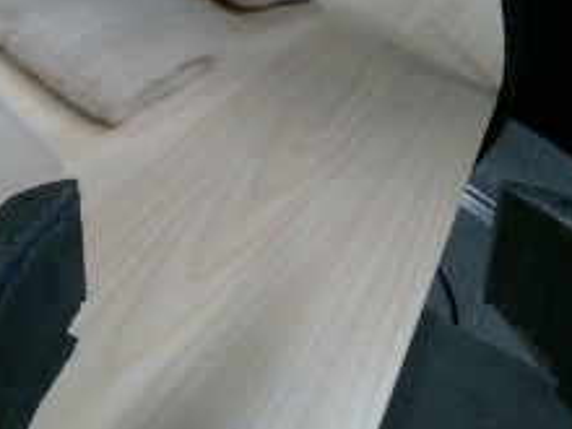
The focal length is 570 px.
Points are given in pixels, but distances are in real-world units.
Estimate the distance that separates pixel <227, 230> and pixel <531, 269>. Reply in plain English.
Answer:
The distance from pixel <227, 230> to pixel <531, 269> is 4.4 inches.
what's the real distance pixel <427, 120> to pixel <365, 204>
Reply in plain English.
Answer:
Pixel <427, 120> and pixel <365, 204> are 3.2 inches apart.
Is pixel <227, 230> less than 5 inches from the camera?
Answer:
no
Depth ordering question: pixel <365, 204> in front of pixel <180, 380> relative to the camera?
Answer:
no
am i right that pixel <531, 269> is further from camera than pixel <201, 362>
Answer:
no
So how far away from us is pixel <149, 354> in this picture? Reply in plain English.
Answer:
The camera depth at pixel <149, 354> is 5.9 inches.
Along the viewing direction, how far away is pixel <427, 120>? Reply in plain English.
Answer:
From where the picture was taken, pixel <427, 120> is about 11.1 inches away.
